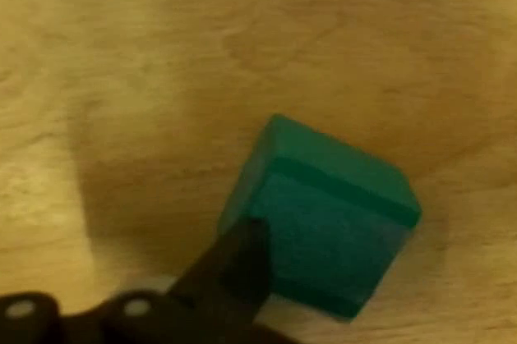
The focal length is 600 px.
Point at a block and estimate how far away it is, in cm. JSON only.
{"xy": [331, 197], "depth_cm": 14.1}
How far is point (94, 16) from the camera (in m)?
0.15
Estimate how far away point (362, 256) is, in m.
0.15
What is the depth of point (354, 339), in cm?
18.4
